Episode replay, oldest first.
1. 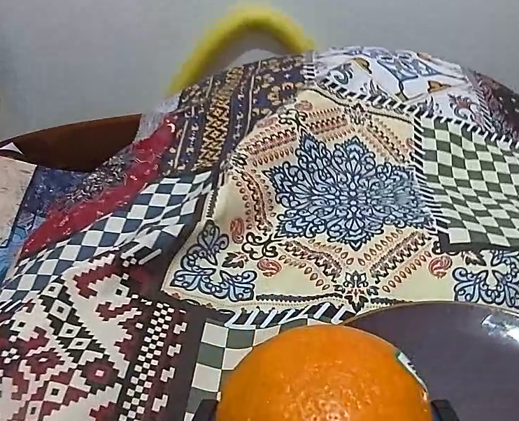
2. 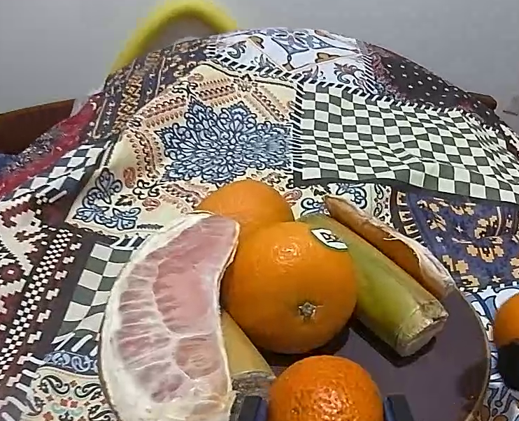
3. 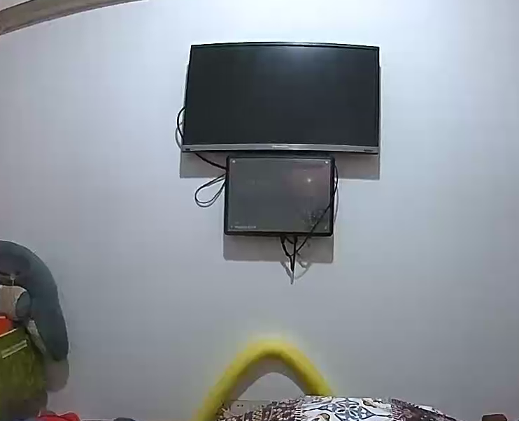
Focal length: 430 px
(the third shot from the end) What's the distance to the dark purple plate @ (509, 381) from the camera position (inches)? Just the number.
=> 6.7
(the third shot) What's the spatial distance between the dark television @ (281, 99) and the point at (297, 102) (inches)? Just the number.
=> 2.3
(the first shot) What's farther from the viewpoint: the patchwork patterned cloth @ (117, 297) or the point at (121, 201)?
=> point at (121, 201)
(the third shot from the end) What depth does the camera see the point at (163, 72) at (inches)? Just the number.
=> 50.8
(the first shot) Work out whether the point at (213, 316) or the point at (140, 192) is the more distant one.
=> point at (140, 192)
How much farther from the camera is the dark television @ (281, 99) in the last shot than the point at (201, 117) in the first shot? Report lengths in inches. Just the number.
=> 44.2
